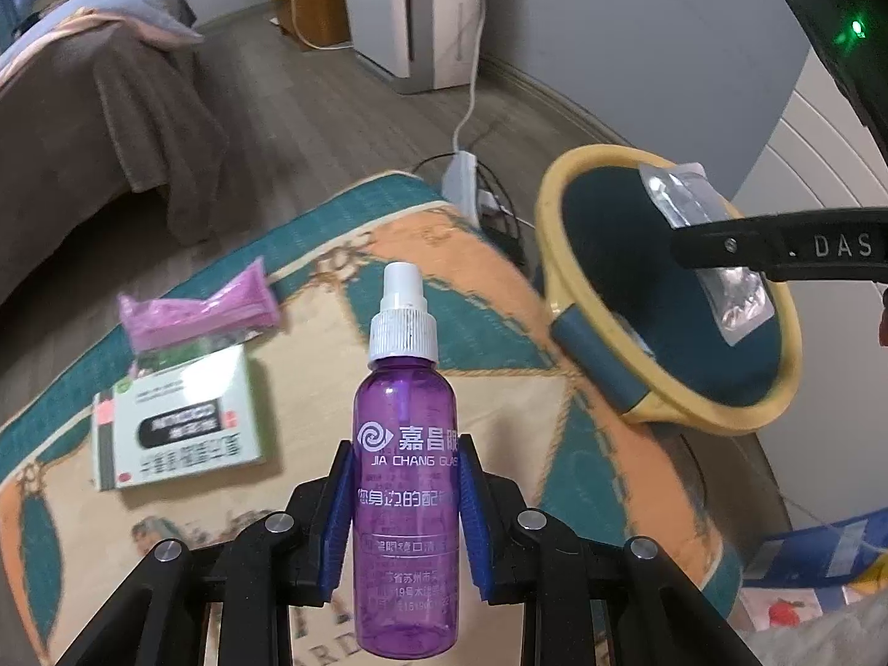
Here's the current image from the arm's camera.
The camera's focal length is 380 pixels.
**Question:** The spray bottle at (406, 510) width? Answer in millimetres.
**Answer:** 28 millimetres

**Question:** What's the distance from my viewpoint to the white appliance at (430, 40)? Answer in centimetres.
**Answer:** 68 centimetres

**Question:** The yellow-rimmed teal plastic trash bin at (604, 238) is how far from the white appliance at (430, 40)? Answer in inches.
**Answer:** 29 inches

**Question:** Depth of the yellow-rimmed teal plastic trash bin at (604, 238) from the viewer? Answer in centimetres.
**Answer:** 34 centimetres

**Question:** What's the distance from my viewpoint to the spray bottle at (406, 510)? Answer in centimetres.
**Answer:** 9 centimetres

